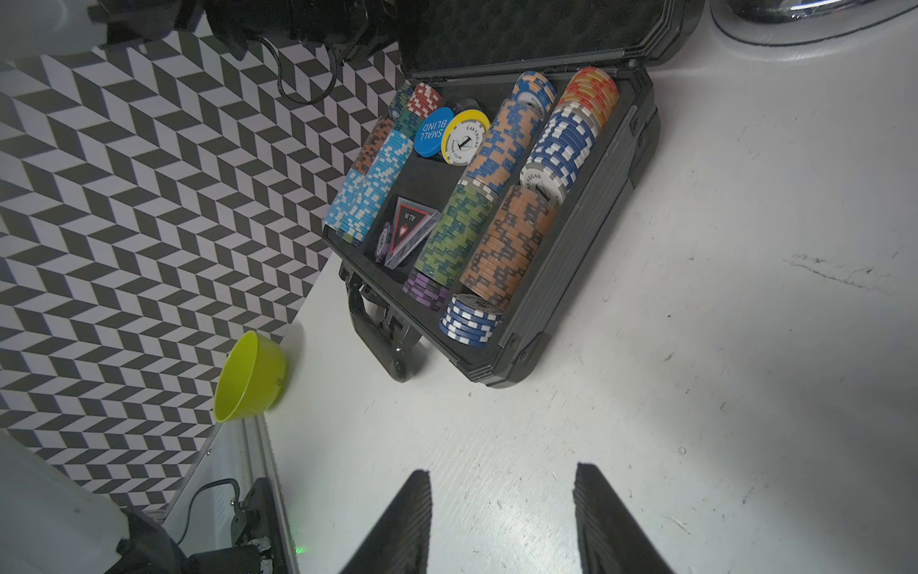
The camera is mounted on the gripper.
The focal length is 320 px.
Lateral offset direction of the yellow-green bowl @ (253, 373) relative to the TCP: left or right?
=> left
The large dark-grey case @ (470, 44) is the target. How far do I shift sideways and vertically to align?
=> left 0.005 m and up 0.150 m
With 0.1 m more along my pointing direction, would I still be short of the large dark-grey case @ (470, 44)?
=> yes
Along the direction of approach, how far does the yellow-green bowl @ (253, 373) lie ahead of the tips?
=> 0.260 m
